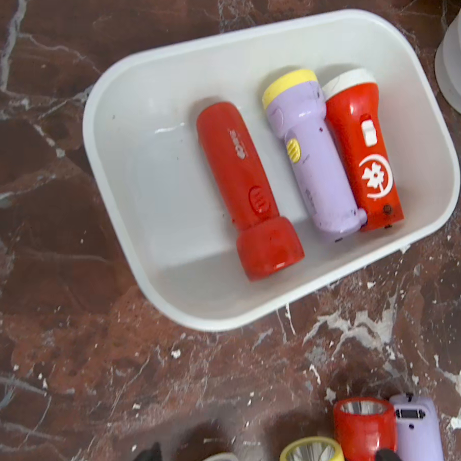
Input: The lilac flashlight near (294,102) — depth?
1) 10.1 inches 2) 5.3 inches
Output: 1
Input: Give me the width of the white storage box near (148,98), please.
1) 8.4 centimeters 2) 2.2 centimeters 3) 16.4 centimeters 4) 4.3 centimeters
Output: 3
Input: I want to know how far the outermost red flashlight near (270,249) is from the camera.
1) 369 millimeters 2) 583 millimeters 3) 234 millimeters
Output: 3
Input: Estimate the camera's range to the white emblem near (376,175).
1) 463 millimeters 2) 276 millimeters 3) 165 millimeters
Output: 2
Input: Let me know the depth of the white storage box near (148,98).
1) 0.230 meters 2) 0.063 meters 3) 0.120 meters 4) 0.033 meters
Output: 1
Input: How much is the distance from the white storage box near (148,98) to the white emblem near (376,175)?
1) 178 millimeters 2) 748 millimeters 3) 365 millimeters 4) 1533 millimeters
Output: 1
